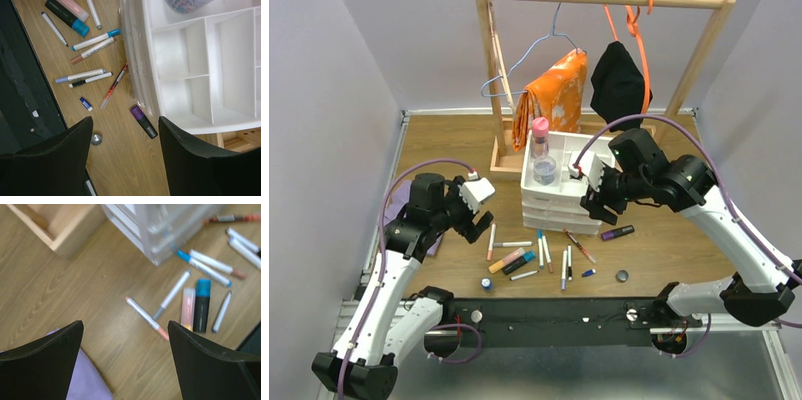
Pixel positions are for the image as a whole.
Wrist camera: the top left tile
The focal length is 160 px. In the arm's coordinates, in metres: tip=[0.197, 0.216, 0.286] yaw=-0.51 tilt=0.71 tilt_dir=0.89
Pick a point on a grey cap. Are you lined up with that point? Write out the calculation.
Grey cap: at (96, 139)
Spot straight below the gripper: (114, 88)
Gap right in the image ≈ -0.050 m
Gap up in the image ≈ -0.131 m
Image right, in the arm's axes = (cos(yaw), sin(yaw)) = (cos(-0.51), sin(-0.51)) = (0.873, -0.488)
Image up, in the arm's axes = (-sin(yaw), cos(yaw)) = (0.488, 0.873)
Move = gap right * image right + gap up * image up = -0.050 * (0.873, -0.488) + (-0.131) * (0.488, 0.873) = (-0.108, -0.090) m
Goal = tip + move = (0.197, 0.216) + (-0.108, -0.090) = (0.089, 0.126) m
Distance to move = sqrt((-0.108)^2 + (-0.090)^2) = 0.141 m
Lined up (within 0.02 m)? 0.141 >= 0.02, so no
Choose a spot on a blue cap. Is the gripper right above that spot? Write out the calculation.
Blue cap: at (86, 103)
Spot straight below the gripper: (114, 88)
Gap right in the image ≈ -0.072 m
Gap up in the image ≈ -0.036 m
Image right, in the arm's axes = (cos(yaw), sin(yaw)) = (cos(-0.51), sin(-0.51)) = (0.873, -0.488)
Image up, in the arm's axes = (-sin(yaw), cos(yaw)) = (0.488, 0.873)
Move = gap right * image right + gap up * image up = -0.072 * (0.873, -0.488) + (-0.036) * (0.488, 0.873) = (-0.080, 0.004) m
Goal = tip + move = (0.197, 0.216) + (-0.080, 0.004) = (0.117, 0.220) m
Distance to move = sqrt((-0.080)^2 + 0.004^2) = 0.080 m
Lined up (within 0.02 m)? 0.080 >= 0.02, so no
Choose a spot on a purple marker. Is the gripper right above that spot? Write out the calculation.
Purple marker: at (143, 121)
Spot straight below the gripper: (114, 88)
Gap right in the image ≈ 0.075 m
Gap up in the image ≈ -0.090 m
Image right, in the arm's axes = (cos(yaw), sin(yaw)) = (cos(-0.51), sin(-0.51)) = (0.873, -0.488)
Image up, in the arm's axes = (-sin(yaw), cos(yaw)) = (0.488, 0.873)
Move = gap right * image right + gap up * image up = 0.075 * (0.873, -0.488) + (-0.090) * (0.488, 0.873) = (0.022, -0.115) m
Goal = tip + move = (0.197, 0.216) + (0.022, -0.115) = (0.219, 0.101) m
Distance to move = sqrt(0.022^2 + (-0.115)^2) = 0.117 m
Lined up (within 0.02 m)? 0.117 >= 0.02, so no
